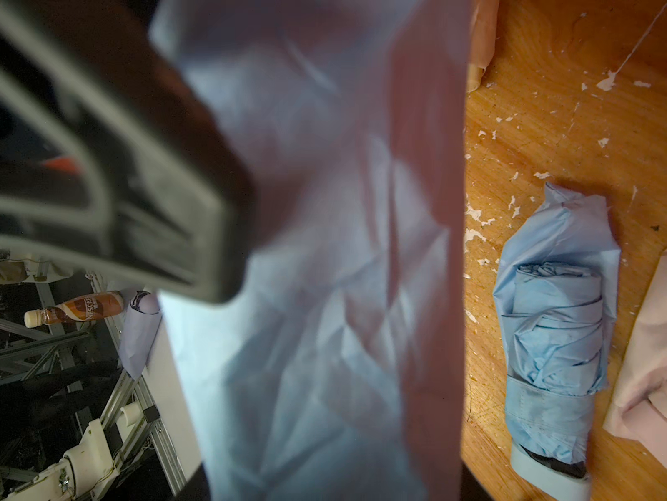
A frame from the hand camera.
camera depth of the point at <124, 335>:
59.2 centimeters
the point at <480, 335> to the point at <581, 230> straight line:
12.8 centimeters
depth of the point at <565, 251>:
21.4 centimeters
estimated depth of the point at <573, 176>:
23.6 centimeters
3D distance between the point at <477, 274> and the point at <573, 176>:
10.9 centimeters
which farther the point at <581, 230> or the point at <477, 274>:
the point at <477, 274>
